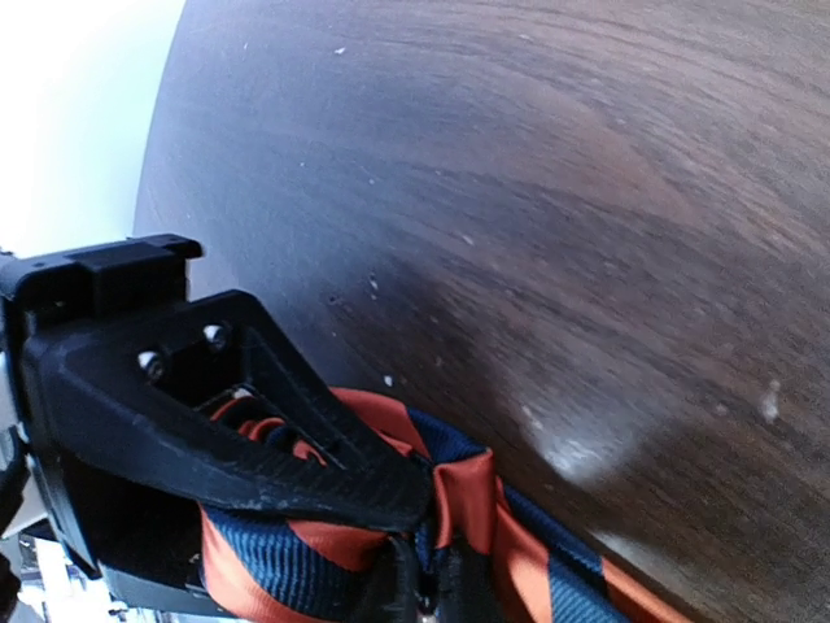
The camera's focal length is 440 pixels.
**Please say whether the long fabric necktie lies to the right of the robot's hand. Return a boolean.**
False

